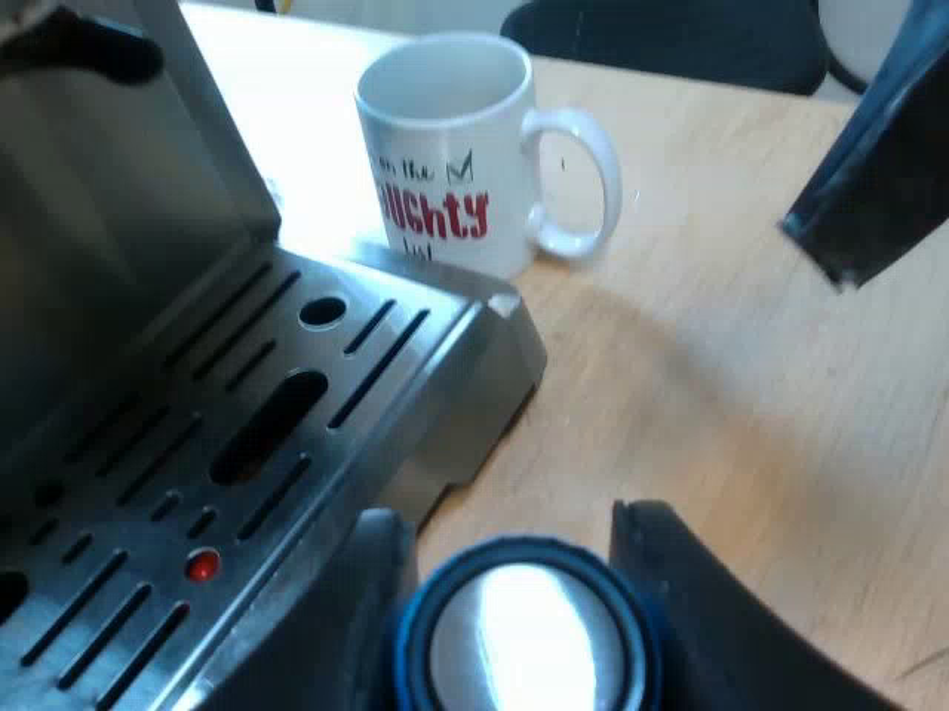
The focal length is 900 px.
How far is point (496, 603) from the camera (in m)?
0.087
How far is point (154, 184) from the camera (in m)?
0.344
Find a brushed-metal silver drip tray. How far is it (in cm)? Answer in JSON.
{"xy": [475, 350], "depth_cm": 33.8}
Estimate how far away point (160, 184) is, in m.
0.346
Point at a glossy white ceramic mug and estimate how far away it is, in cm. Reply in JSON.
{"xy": [445, 148], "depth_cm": 38.2}
